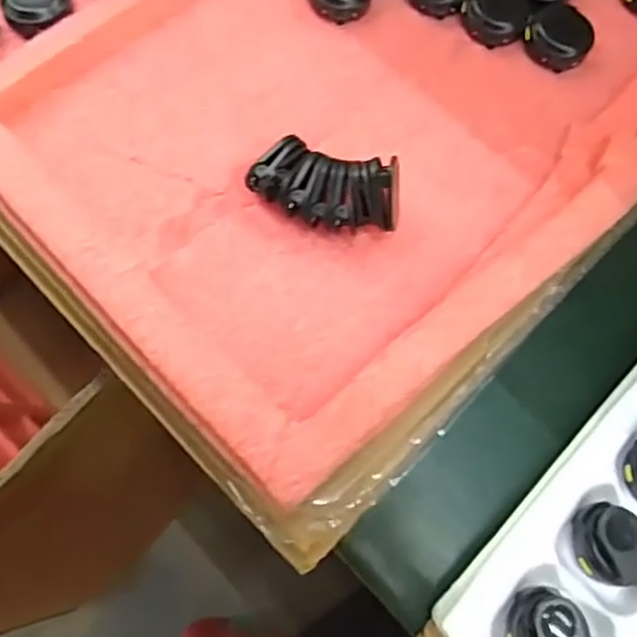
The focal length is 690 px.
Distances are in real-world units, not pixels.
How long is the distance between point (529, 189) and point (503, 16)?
88mm

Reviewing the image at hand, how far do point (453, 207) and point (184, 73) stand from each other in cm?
13.3

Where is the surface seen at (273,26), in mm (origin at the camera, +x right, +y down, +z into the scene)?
(-21, -134, 303)

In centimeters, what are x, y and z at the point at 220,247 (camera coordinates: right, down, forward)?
(-3.8, -2.9, 26.9)

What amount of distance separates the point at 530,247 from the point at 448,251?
0.031 meters

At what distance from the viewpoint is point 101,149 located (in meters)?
0.278

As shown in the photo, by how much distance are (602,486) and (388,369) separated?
118 mm

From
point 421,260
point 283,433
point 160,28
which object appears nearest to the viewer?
point 283,433

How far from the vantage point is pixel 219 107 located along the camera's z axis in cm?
29.3

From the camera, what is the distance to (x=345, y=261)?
272 mm

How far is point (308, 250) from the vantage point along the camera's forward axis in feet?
0.895

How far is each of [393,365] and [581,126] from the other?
0.140 metres

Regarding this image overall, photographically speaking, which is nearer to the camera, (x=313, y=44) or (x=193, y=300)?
(x=193, y=300)

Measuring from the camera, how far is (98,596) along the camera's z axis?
100.3cm

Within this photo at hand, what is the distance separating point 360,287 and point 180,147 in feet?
0.320

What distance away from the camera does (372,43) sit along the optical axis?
0.997 feet

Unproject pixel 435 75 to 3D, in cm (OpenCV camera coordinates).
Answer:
(5.3, -11.0, 30.0)

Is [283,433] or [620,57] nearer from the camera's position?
[283,433]

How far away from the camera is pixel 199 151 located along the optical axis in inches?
11.24

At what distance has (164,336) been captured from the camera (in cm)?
24.3

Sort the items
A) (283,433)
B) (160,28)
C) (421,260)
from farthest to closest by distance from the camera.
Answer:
(160,28)
(421,260)
(283,433)

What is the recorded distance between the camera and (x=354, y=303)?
266mm
